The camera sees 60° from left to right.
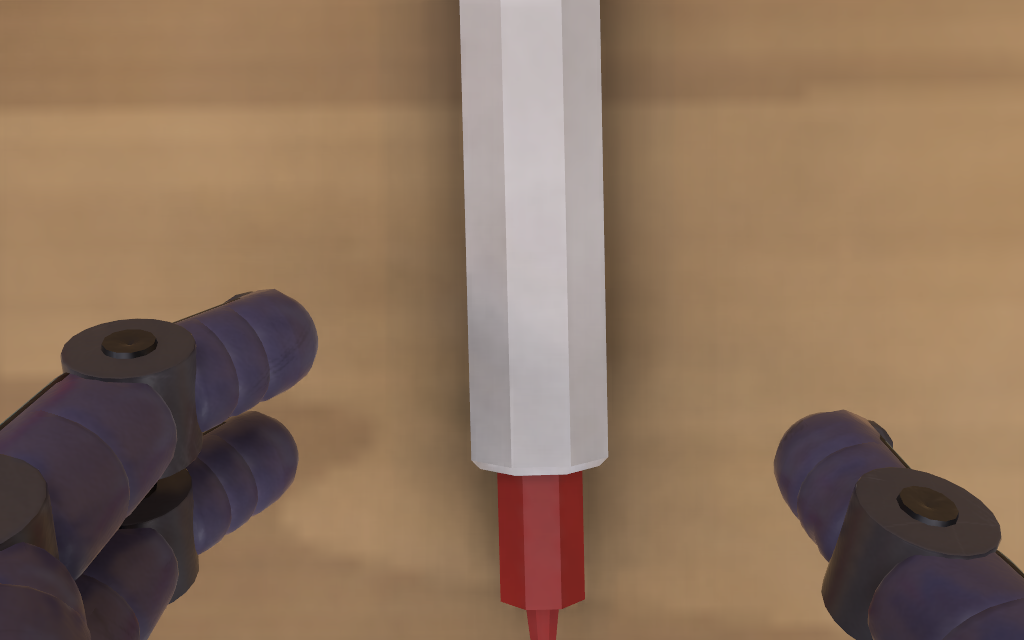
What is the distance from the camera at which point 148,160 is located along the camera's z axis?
0.126 metres

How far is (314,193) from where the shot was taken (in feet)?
0.414

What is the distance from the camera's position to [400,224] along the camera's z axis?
4.98 inches

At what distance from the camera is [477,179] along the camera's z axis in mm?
112

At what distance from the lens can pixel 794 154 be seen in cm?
12.6

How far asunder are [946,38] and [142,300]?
0.394ft

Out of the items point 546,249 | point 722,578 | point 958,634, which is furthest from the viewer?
point 722,578

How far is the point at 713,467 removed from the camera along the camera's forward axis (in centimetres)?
12.8

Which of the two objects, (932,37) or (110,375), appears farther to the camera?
(932,37)

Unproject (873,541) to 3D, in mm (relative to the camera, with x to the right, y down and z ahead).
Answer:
(31, 19, 76)

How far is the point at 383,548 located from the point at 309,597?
13 mm

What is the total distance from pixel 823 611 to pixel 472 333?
0.218 ft

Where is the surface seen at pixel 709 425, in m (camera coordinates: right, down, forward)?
(0.028, 0.015, 0.128)

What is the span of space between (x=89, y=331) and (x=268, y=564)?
0.062 metres

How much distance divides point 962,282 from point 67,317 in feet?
0.420

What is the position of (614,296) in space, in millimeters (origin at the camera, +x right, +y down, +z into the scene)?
(15, -3, 127)

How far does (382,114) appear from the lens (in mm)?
126

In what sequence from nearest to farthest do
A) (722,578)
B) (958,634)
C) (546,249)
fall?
(958,634) < (546,249) < (722,578)

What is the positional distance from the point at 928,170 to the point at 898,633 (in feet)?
0.253

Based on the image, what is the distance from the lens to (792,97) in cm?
12.6

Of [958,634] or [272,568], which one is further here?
[272,568]

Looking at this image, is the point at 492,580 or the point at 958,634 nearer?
the point at 958,634

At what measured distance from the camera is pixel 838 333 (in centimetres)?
12.7
